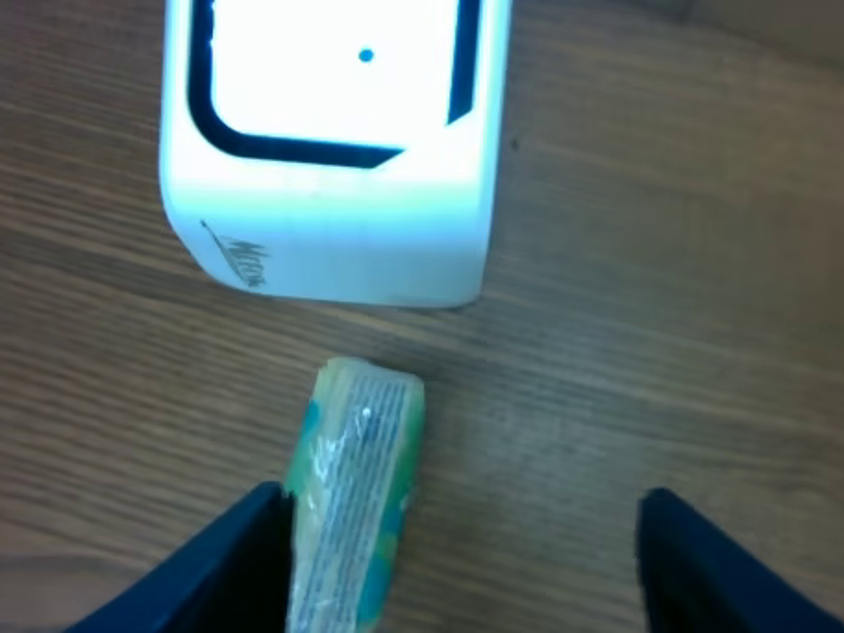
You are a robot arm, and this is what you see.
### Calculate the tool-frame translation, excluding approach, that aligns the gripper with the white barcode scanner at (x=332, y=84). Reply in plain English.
The gripper should go 38 millimetres to the left and 57 millimetres up.

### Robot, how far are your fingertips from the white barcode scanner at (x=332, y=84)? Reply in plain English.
About 112 millimetres.

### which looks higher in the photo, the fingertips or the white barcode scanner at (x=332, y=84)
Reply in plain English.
In the photo, the white barcode scanner at (x=332, y=84) appears higher than the fingertips.

